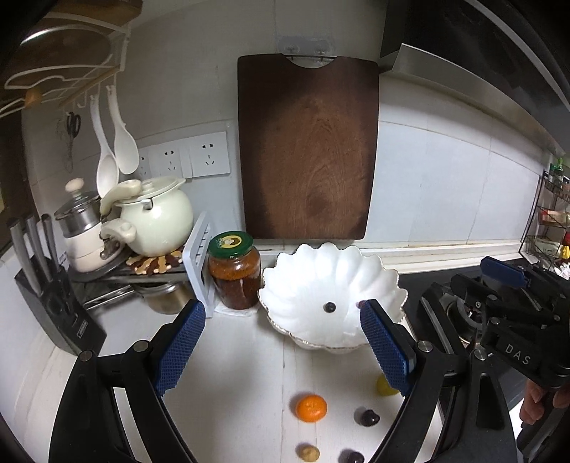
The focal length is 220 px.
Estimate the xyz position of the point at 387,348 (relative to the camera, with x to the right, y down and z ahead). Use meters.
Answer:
(0.043, 0.043, 0.075)

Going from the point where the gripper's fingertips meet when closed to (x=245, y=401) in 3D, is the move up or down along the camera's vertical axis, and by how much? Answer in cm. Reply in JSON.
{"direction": "down", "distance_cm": 21.1}

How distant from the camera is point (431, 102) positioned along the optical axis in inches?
12.85

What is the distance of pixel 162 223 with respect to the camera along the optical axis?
343 mm

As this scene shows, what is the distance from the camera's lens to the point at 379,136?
1.266 ft

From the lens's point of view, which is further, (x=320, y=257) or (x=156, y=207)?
(x=320, y=257)

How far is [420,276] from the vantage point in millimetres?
487

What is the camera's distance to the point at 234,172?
43.5 cm

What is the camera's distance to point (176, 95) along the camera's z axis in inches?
13.32

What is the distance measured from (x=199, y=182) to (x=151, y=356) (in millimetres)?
440

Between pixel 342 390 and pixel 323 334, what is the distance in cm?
11.3

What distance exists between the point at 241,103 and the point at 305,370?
0.478 m

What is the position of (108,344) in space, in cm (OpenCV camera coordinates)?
(-37.7, 22.2, 32.2)

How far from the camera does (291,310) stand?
1.375ft

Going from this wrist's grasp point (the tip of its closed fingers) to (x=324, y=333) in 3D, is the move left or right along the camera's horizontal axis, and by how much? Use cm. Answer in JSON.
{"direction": "right", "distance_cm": 7.6}

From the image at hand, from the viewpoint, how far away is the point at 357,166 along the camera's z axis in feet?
1.291

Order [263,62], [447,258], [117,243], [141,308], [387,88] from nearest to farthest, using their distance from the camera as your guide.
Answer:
[263,62]
[387,88]
[117,243]
[141,308]
[447,258]

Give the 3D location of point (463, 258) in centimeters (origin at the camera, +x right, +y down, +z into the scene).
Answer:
(58.5, 5.4, 53.2)

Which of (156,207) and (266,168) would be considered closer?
(156,207)

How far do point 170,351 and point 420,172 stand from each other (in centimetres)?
54.7

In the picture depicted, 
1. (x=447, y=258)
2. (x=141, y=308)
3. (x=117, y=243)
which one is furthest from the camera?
(x=447, y=258)

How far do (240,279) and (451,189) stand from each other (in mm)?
559

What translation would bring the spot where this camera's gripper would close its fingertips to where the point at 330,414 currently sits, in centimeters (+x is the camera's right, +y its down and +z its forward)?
(7.0, 22.0, 11.4)

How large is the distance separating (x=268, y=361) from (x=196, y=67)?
1.874 feet

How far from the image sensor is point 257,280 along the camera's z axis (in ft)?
1.346

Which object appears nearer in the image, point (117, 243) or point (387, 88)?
point (387, 88)

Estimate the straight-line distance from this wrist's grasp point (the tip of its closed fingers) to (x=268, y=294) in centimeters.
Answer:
28.1
